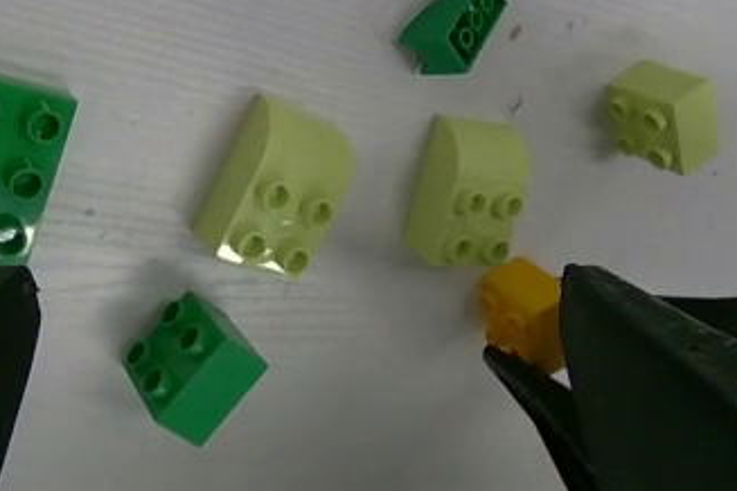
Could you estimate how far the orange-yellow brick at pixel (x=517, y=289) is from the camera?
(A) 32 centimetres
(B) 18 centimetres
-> A
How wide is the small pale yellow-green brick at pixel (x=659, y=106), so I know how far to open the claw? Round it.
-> 4 centimetres
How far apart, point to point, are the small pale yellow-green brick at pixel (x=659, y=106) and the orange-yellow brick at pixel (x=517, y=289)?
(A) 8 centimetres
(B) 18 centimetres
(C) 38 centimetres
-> A
